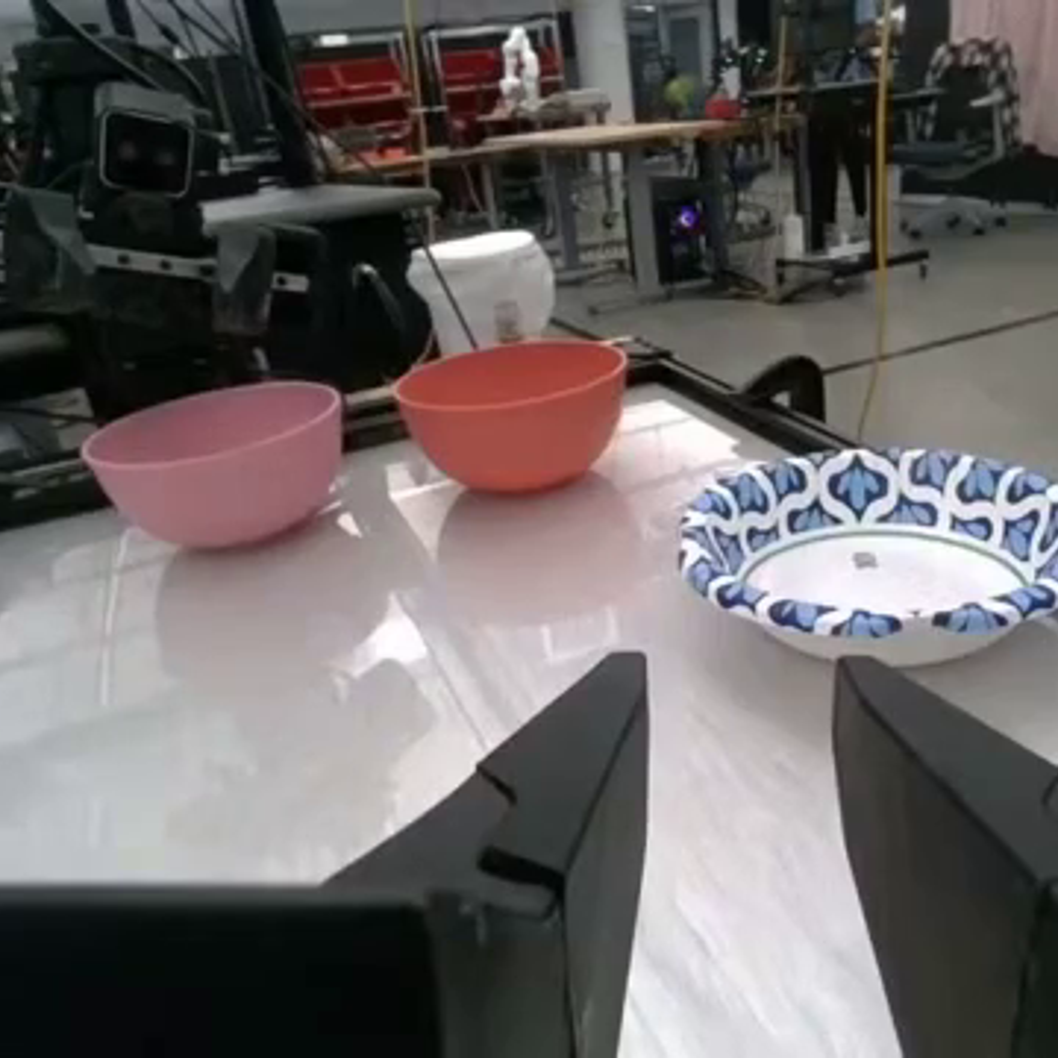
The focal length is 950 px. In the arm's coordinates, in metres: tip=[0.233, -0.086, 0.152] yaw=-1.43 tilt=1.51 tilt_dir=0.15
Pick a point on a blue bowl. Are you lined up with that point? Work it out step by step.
Blue bowl: pixel (891, 553)
Spot straight below the gripper: below the picture
Error right in the picture ≈ 0.096 m
Error up in the picture ≈ 0.326 m
Picture right, in the arm's axes = (cos(yaw), sin(yaw)) = (cos(-1.43), sin(-1.43)) = (0.140, -0.990)
Picture up, in the arm's axes = (-sin(yaw), cos(yaw)) = (0.990, 0.140)
Move = error right * picture right + error up * picture up = 0.096 * (0.140, -0.990) + 0.326 * (0.990, 0.140) = (0.336, -0.049) m
Target = tip + move = (0.233, -0.086) + (0.336, -0.049) = (0.569, -0.135) m
Distance to move = sqrt(0.336^2 + (-0.049)^2) = 0.340 m
Lined up (within 0.02 m)? 0.340 >= 0.02, so no
